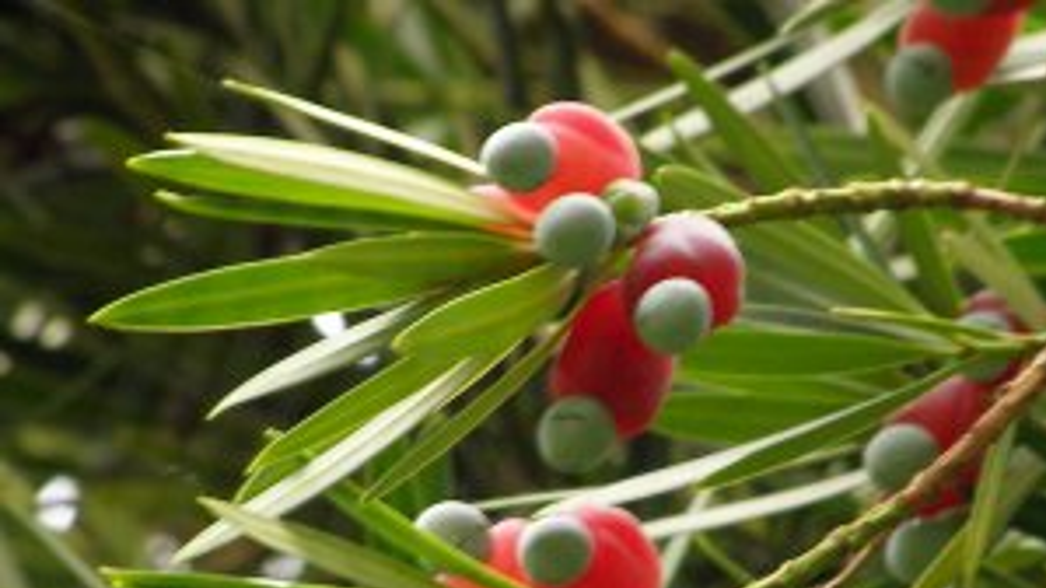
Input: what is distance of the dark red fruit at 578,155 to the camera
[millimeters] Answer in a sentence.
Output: The distance from the camera to the dark red fruit at 578,155 is 569 mm.
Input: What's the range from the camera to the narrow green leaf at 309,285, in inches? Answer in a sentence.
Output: The narrow green leaf at 309,285 lies at roughly 22.4 in from the camera.
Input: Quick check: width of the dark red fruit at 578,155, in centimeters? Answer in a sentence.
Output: The real-world width of the dark red fruit at 578,155 is close to 1.2 cm.
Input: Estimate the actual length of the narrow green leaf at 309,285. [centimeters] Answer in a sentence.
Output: The actual length of the narrow green leaf at 309,285 is close to 4.9 cm.
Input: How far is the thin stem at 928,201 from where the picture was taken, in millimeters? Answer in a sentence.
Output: Along the camera's viewing axis, the thin stem at 928,201 is 584 mm out.
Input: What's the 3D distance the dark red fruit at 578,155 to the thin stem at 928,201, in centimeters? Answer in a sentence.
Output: The dark red fruit at 578,155 and the thin stem at 928,201 sit about 4.3 cm from each other.
